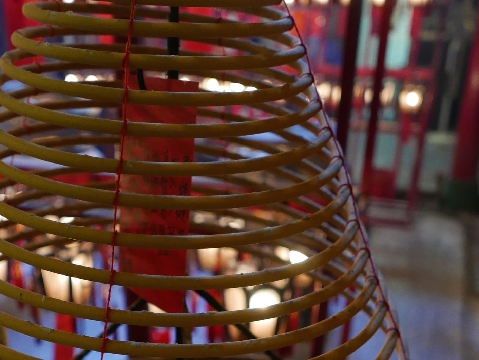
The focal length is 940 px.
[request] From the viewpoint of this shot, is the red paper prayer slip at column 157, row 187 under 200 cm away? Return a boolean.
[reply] true
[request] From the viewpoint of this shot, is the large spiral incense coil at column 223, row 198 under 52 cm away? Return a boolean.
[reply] false
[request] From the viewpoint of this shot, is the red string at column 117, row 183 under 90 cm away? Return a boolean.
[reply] true
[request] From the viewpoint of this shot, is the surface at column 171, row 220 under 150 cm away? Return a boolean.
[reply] true
